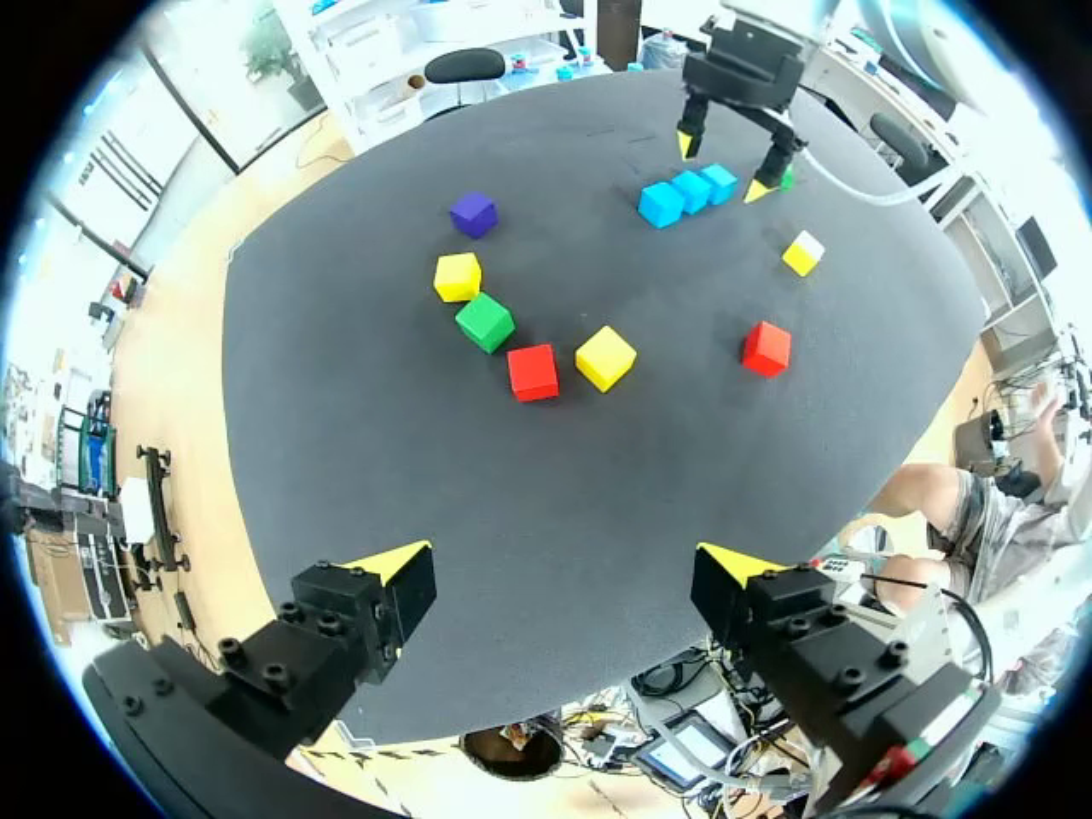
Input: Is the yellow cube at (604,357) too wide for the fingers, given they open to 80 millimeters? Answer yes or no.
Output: no
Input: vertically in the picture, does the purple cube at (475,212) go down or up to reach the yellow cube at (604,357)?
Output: down
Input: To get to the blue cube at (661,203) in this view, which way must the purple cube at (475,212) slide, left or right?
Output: right
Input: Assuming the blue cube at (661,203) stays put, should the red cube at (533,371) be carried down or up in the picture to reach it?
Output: up
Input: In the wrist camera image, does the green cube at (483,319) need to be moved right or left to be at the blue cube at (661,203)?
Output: right
